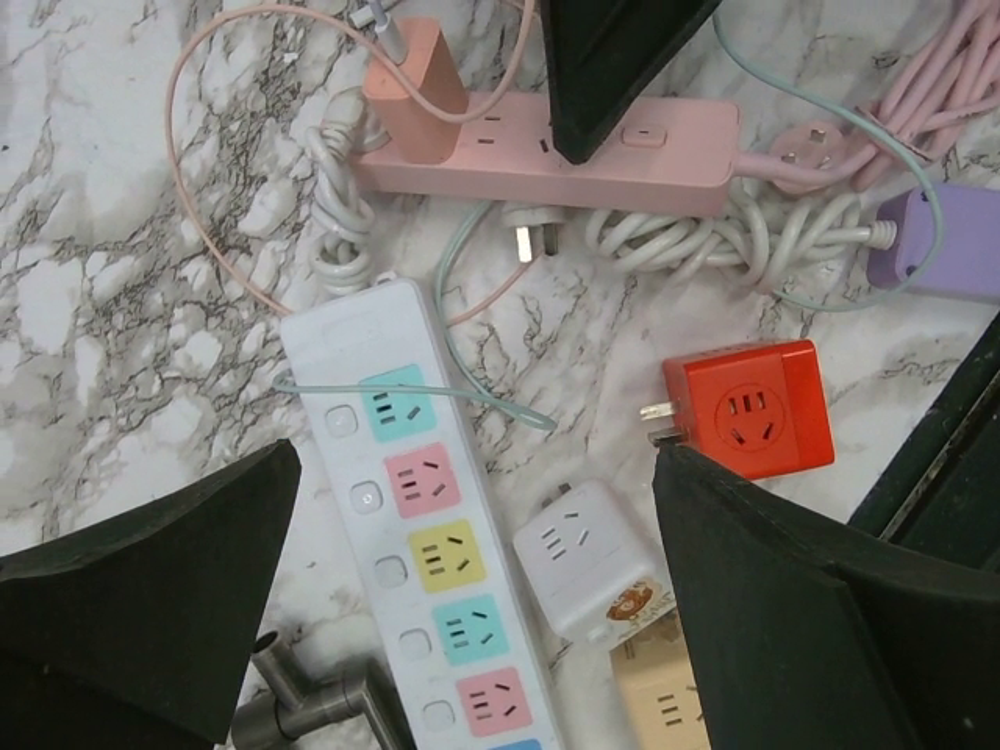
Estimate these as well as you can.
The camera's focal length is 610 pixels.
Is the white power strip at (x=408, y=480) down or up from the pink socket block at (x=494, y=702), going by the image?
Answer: up
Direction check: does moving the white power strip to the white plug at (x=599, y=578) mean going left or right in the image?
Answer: right
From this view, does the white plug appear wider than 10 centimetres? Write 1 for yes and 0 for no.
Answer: 0
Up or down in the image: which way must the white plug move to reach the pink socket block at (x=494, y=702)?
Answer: down
